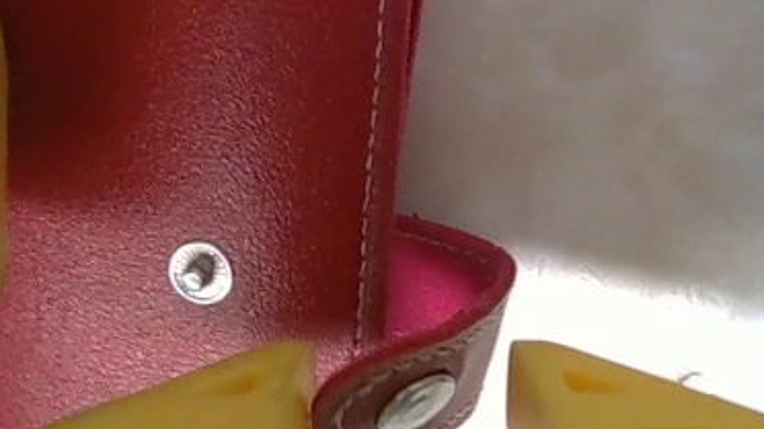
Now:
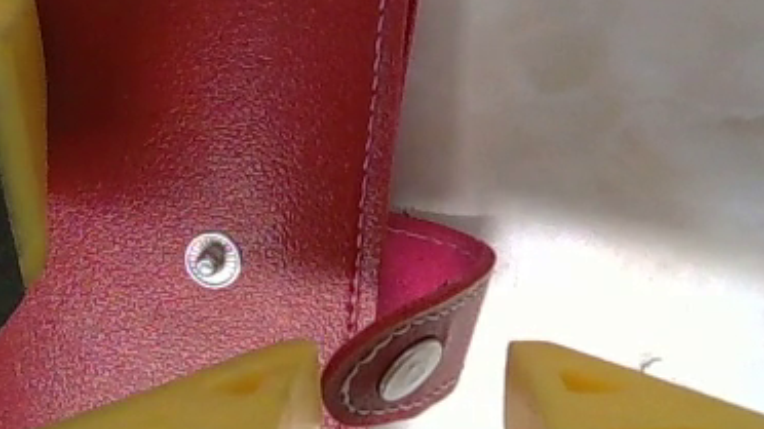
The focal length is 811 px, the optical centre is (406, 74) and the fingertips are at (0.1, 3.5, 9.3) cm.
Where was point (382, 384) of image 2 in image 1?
[382, 417]
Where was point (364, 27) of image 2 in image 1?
[363, 9]
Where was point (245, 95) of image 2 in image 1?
[230, 88]
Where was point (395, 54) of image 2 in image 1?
[399, 39]
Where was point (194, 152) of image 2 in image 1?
[175, 154]
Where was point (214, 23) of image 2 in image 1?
[193, 8]
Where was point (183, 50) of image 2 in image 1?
[160, 38]
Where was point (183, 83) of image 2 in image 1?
[161, 76]
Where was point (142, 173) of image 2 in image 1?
[119, 177]
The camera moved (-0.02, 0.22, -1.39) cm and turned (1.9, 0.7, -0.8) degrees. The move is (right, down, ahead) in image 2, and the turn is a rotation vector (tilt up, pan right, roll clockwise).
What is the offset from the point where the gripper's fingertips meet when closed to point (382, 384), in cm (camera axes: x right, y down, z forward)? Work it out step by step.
Match in image 1: (382, 417)
Lens distortion: small
With the camera's turn undone = (382, 417) rotated by (-1.9, -0.7, 0.8) degrees = (367, 449)
Shift in y = 449 - 384 = 65 px
Pixels from centre = 449 - 74 = 375 px
Depth = (focal length * move down - pixels from centre * move ahead) / shift = (811 * 0.22 - 375 * (-1.39)) / 65 = (178.42 - (-521.25)) / 65 = 699.67 / 65 = 10.8 cm
Right of the camera = (x - centre x) * depth / focal length = (382 - 406) * 10.8 / 811 = -0.3 cm
Down from the camera = (y - centre y) * depth / focal length = (384 - 74) * 10.8 / 811 = 4.1 cm
From the fingertips = (right, down, depth) - fingertips = (-0.3, 4.1, 10.8) - (0.1, 3.5, 9.3) = (-0.4, 0.6, 1.5) cm
Is that point where the fingertips would close? maybe
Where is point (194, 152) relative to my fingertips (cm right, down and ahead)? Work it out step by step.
Match in image 1: (175, 154)
Lens distortion: small
With the camera's turn undone = (175, 154) rotated by (-1.9, -0.7, 0.8) degrees = (162, 178)
Shift in x = 162 - 194 = -32 px
Pixels from centre = 162 - 406 = -244 px
Depth = (focal length * move right - pixels from centre * move ahead) / shift = (811 * (-0.02) - (-244) * (-1.39)) / (-32) = (-16.22 - 339.16) / (-32) = -355.38 / (-32) = 11.1 cm
Right of the camera = (x - centre x) * depth / focal length = (194 - 406) * 11.1 / 811 = -2.9 cm
Down from the camera = (y - centre y) * depth / focal length = (152 - 74) * 11.1 / 811 = 1.1 cm
From the fingertips = (right, down, depth) - fingertips = (-2.9, 1.1, 11.1) - (0.1, 3.5, 9.3) = (-3.0, -2.4, 1.8) cm
Is that point where the fingertips would close? no
